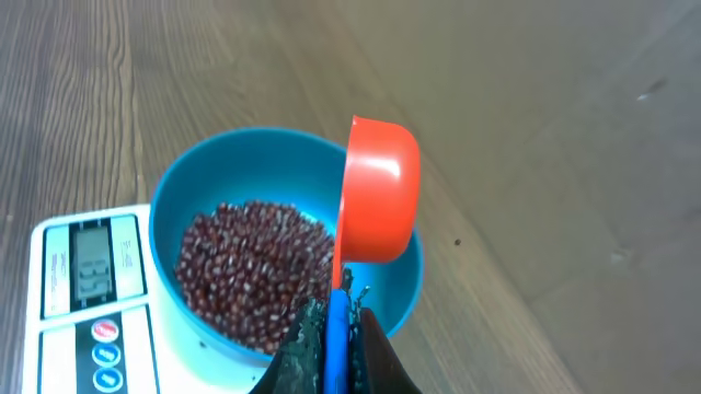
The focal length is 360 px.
(1) How much left-right adjustment before the fingers are lined up with the scale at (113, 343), in millimetres? Number only. Positive means right.
Solution: -142
(2) Which way is the scoop from the fingertips, left or right, and how far, in millimetres? Number only. Count right as positive.
Solution: +13
(3) Along the approach axis only, how far from the fingertips to the blue bowl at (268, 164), in millimetres? Number only.
Solution: 194
(4) How far should I advance the hand so its fingertips are level with the scale, in millimetres? Number only.
Solution: 84
